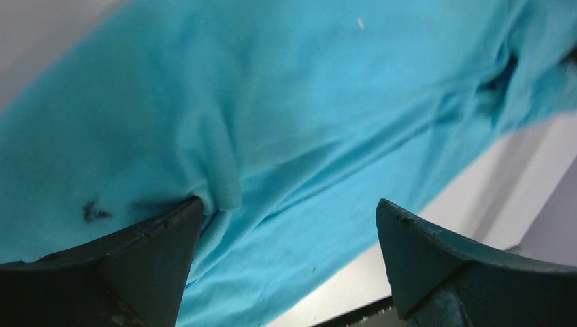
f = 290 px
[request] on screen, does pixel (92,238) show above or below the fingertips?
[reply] Below.
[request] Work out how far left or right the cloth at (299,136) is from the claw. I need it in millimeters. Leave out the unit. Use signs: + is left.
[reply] -8
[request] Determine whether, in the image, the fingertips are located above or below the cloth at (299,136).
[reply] Below.
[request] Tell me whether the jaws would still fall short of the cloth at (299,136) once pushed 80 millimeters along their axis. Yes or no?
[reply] No.
